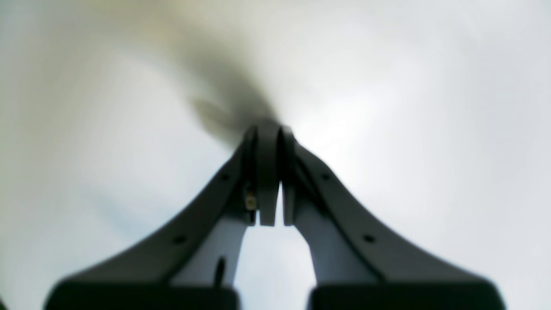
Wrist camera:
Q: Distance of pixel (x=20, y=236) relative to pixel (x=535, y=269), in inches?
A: 15.3
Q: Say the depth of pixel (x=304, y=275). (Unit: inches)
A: 6.8
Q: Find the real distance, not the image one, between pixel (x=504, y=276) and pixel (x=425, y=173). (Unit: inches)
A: 3.9
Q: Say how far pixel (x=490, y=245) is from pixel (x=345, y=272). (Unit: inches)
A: 7.1
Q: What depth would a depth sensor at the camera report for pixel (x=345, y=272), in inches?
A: 2.4
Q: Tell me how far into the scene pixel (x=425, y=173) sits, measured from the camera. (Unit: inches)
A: 6.6
